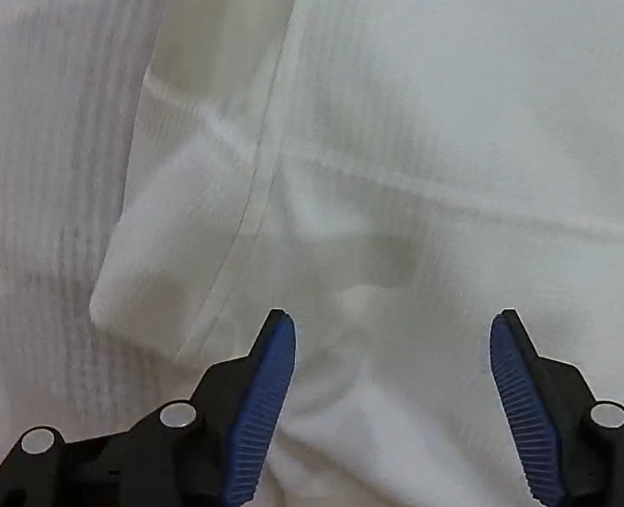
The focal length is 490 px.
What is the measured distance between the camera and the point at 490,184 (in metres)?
0.162

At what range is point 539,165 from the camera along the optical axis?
15.8cm

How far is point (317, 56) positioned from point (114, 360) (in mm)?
150

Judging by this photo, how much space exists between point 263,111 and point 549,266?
117 mm

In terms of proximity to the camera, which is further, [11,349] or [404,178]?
[11,349]

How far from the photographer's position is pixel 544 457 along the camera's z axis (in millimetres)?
71

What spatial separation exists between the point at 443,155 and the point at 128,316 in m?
0.133

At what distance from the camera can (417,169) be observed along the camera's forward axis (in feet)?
0.534

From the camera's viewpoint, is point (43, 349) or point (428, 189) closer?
point (428, 189)

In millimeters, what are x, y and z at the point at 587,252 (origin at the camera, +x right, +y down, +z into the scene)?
(100, 2, 159)

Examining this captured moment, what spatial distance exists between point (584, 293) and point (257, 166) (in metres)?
0.128

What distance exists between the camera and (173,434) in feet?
0.238

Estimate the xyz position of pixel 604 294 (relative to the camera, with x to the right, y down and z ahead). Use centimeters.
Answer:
(10.8, 1.8, 15.9)

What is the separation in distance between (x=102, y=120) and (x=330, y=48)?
0.097m

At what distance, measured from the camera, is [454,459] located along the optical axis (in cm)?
18.0

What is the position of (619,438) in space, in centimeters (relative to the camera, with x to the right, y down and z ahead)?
(4.5, 3.0, 6.1)

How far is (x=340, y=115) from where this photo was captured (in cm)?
16.3

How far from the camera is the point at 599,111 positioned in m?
0.152

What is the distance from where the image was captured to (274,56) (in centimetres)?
16.3

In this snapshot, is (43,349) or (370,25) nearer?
(370,25)

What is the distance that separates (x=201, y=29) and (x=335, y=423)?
0.512ft
